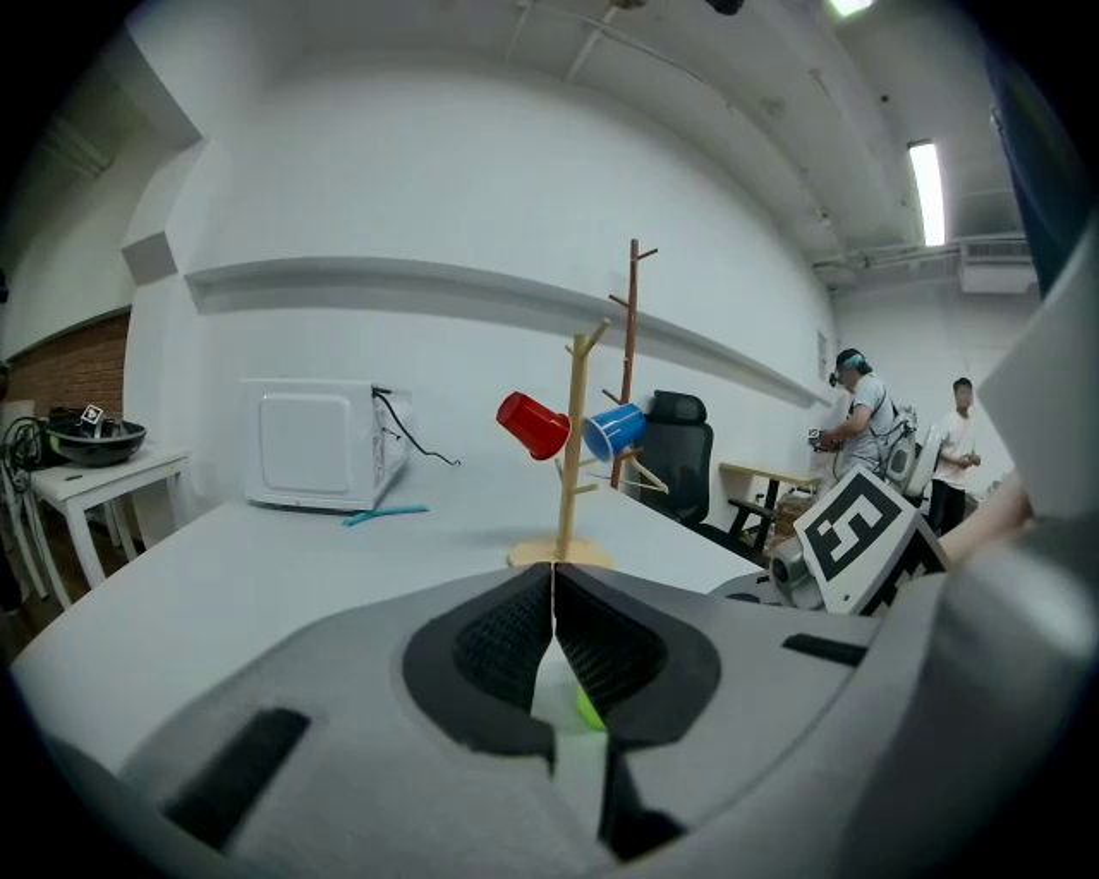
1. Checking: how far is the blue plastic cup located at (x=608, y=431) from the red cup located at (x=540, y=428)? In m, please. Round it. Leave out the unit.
0.09
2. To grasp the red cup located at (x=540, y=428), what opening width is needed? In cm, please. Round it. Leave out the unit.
5
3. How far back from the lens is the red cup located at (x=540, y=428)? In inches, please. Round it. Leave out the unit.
12
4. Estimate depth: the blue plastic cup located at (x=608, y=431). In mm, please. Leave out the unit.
333
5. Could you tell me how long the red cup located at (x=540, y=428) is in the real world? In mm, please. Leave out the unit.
92
